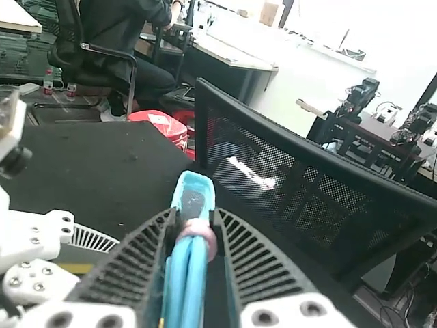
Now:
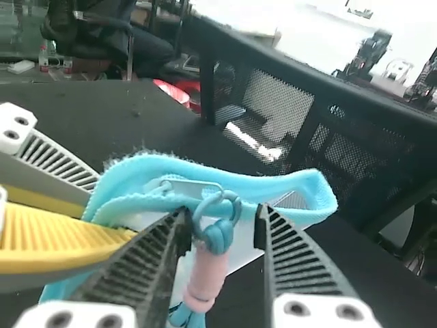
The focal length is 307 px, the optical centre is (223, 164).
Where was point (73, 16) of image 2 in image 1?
[79, 47]
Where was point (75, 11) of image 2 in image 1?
[82, 44]
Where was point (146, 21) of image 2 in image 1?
[149, 50]
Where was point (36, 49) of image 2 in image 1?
[42, 73]
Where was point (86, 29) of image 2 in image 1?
[91, 59]
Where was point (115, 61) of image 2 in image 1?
[117, 88]
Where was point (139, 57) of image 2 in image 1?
[141, 85]
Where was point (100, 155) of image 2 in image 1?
[97, 201]
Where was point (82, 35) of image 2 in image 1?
[87, 64]
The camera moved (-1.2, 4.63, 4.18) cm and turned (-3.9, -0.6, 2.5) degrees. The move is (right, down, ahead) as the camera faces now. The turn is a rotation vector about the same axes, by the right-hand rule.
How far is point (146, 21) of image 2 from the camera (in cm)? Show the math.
In image 1: (149, 50)
Lens distortion: small
Without the rotation = (149, 50) rotated by (3.9, 0.6, -2.5) degrees = (145, 29)
Disparity in y = 29 - 21 = 8 px, too small to triangulate
Depth by eye ≈ 194.2 cm
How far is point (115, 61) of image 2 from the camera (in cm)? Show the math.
In image 1: (117, 88)
Lens distortion: small
Without the rotation = (117, 88) rotated by (3.9, 0.6, -2.5) degrees = (115, 70)
Disparity in y = 70 - 61 = 9 px, too small to triangulate
Depth by eye ≈ 181.0 cm
